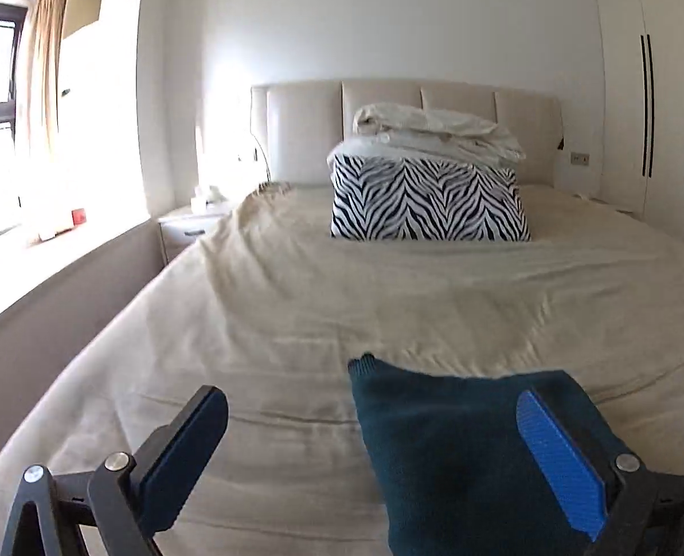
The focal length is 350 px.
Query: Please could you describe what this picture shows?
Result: A bright bedroom with a large beige-covered bed, a black-and-white striped pillow near the headboard, and a dark teal knitted item lying in front of two gripper fingers.
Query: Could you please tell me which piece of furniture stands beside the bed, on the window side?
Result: A white nightstand
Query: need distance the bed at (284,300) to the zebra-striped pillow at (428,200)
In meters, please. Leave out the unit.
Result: 0.56
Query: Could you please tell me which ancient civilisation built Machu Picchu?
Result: The Inca
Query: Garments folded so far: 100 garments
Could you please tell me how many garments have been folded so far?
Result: 100 garments
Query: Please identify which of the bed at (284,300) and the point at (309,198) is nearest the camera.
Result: bed at (284,300)
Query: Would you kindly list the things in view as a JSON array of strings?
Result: ["bed", "headboard", "patterned pillow", "folded bedding", "dark teal fabric item", "nightstand", "window", "curtain", "wardrobe", "wall socket", "gripper fingers"]
